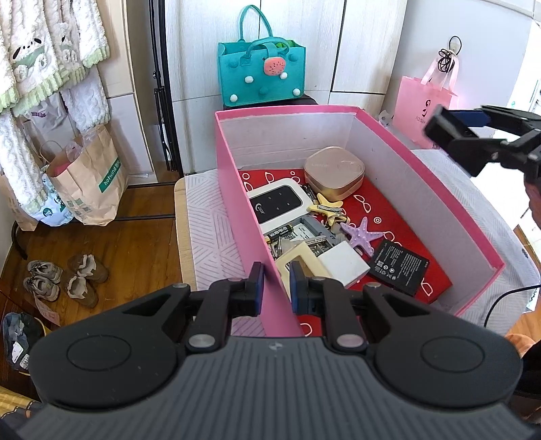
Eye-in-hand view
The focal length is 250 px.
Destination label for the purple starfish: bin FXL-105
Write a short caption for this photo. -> Gripper over a pink box of small items
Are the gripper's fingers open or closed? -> Open
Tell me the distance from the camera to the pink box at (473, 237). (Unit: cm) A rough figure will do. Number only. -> 19
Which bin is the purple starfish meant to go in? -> FXL-105
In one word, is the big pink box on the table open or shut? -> Open
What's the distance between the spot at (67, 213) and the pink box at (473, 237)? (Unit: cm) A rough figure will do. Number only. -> 126
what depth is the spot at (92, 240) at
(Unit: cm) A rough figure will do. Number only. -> 100
